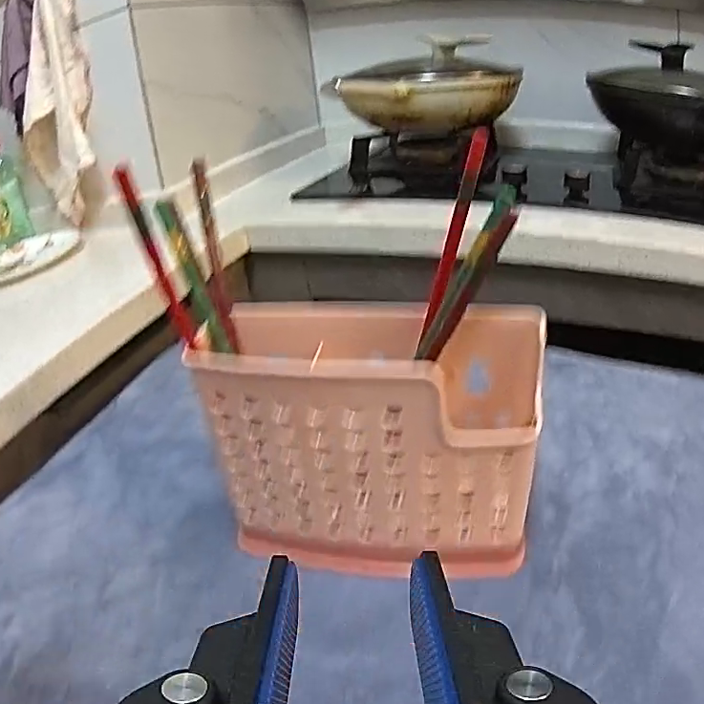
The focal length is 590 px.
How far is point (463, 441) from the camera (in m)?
0.29
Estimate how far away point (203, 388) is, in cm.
31.3
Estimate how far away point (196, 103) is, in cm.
84.2
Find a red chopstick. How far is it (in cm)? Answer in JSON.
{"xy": [122, 172], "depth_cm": 25.0}
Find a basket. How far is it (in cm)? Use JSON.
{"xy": [361, 457], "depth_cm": 30.9}
